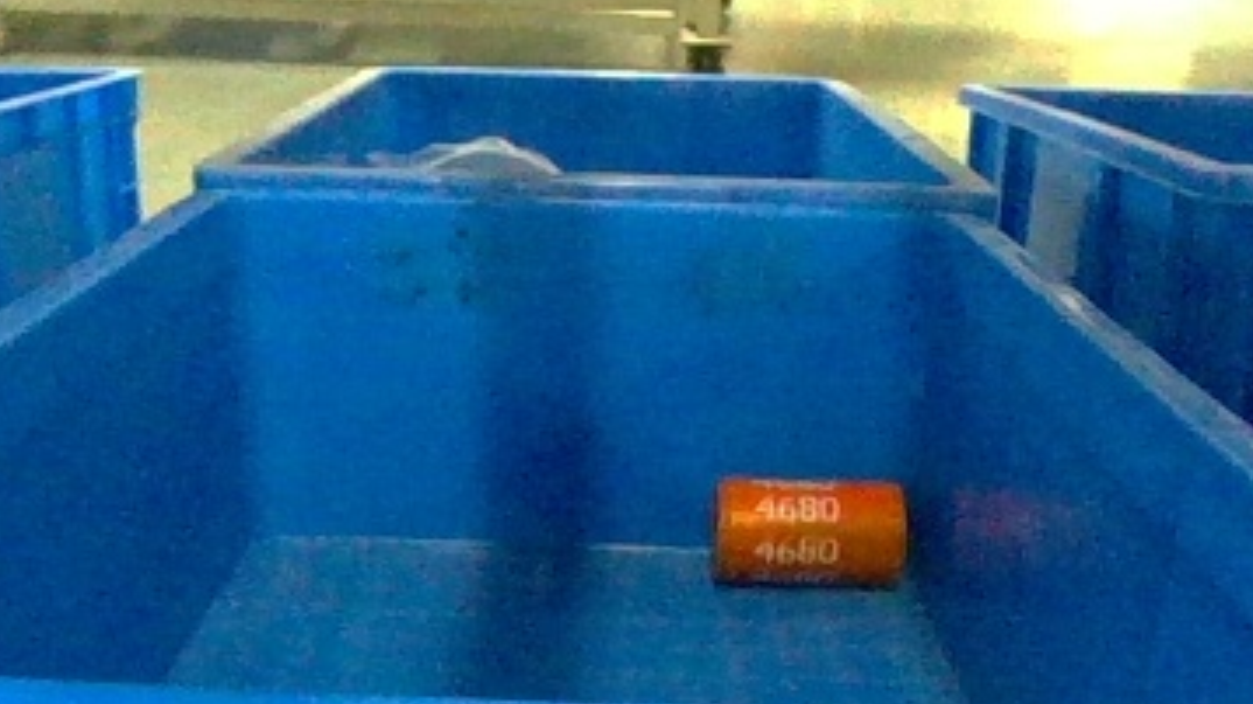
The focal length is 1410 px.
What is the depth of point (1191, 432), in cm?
32.4
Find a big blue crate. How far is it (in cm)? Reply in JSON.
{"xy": [1146, 201], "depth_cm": 68.9}
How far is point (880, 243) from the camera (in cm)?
58.1
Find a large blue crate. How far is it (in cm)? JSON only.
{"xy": [12, 166], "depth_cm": 82.5}
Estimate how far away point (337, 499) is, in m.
0.620
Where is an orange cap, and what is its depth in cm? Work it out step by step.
Pixel: (834, 534)
Opposite edges: (715, 530), (904, 535)
Span in the image = sqrt((904 - 715)^2 + (535 - 530)^2) = 189 px
True span ≈ 7.8 cm
Distance from the camera = focal length * true span / span in the image = 1410 * 7.8 / 189 = 58.2 cm
